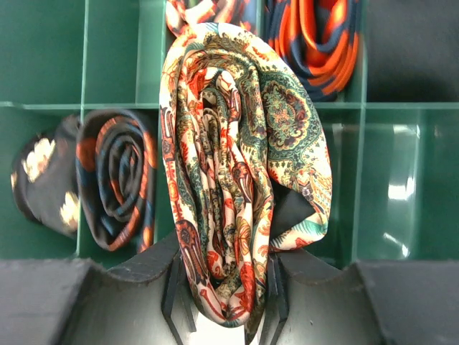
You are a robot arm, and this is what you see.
With the wrist camera held in place, toward which side should the patterned cloth @ (115, 143) be moved to centre it horizontally in the image?
a: right b: left
a: right
compared to the fabric @ (241, 127), is the patterned cloth @ (115, 143) closer to or farther from the camera?
a: farther b: closer
a: farther
When the patterned cloth @ (115, 143) is moved to the fabric @ (241, 127), does it go right or left in the photo?
a: left b: right
b: right
